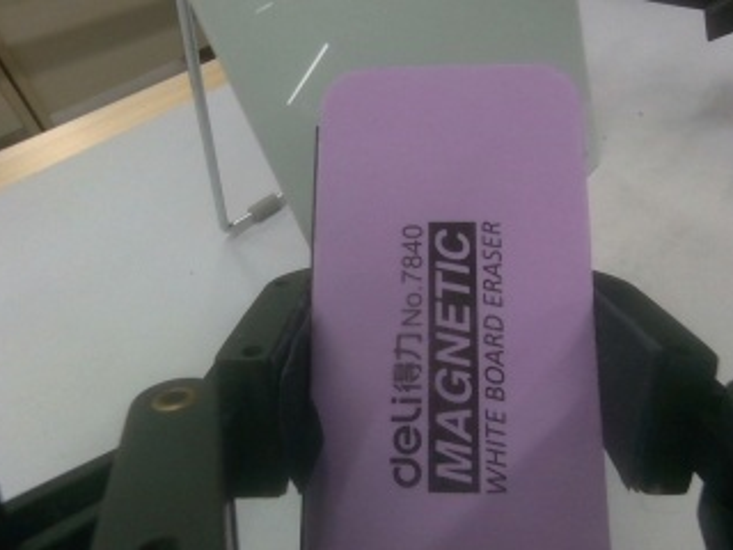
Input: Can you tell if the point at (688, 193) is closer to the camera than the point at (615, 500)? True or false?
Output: False.
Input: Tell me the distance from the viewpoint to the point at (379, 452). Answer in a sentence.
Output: Measured from the camera, the point at (379, 452) is 3.3 inches away.
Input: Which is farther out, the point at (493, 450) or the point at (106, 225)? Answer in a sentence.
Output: Of the point at (493, 450) and the point at (106, 225), the camera is farther from the point at (106, 225).
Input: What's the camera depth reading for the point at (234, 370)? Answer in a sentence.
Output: The point at (234, 370) has a depth from the camera of 2.8 inches.
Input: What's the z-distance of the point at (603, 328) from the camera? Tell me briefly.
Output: The scene depth at the point at (603, 328) is 3.2 inches.
